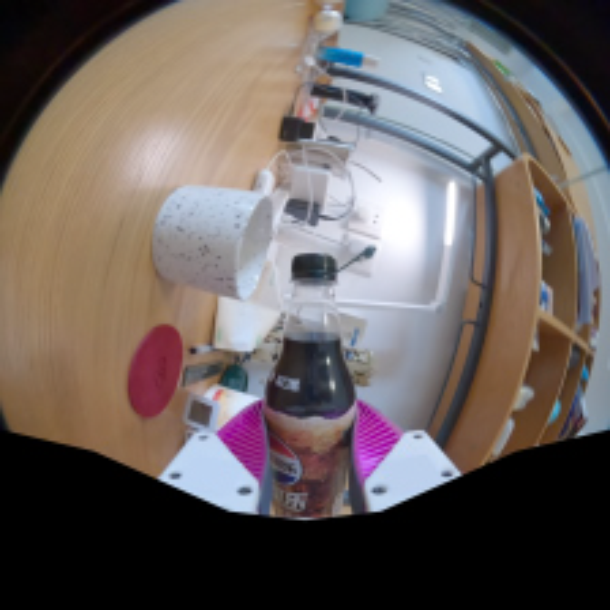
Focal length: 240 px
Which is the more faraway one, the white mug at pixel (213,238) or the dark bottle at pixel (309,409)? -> the white mug
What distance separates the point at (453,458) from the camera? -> 37.4 cm
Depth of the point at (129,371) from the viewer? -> 13.4 cm
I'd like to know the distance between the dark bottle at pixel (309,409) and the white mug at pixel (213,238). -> 10.7 cm
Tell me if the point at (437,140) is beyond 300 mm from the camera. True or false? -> true
